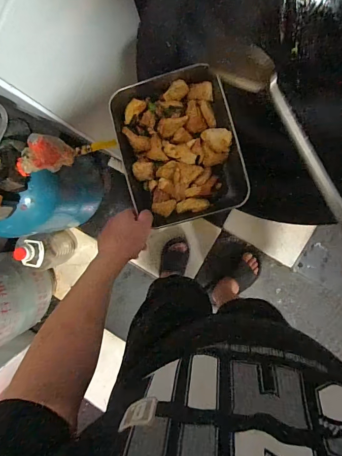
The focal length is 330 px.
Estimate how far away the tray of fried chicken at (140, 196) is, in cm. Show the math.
Opposite edges: (159, 75), (197, 218)
Real size ≈ 25.9 cm
Apparent size = √((197 − 159)² + (218 − 75)²) = 148 px
Depth = focal length × real size / apparent size = 330 × 25.9 / 148 = 57.8 cm
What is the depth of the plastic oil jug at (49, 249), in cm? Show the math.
Opposite edges: (13, 256), (77, 245)
Real size ≈ 24.4 cm
Apparent size = √((77 − 13)² + (256 − 245)²) = 65 px
Depth = focal length × real size / apparent size = 330 × 24.4 / 65 = 123.9 cm
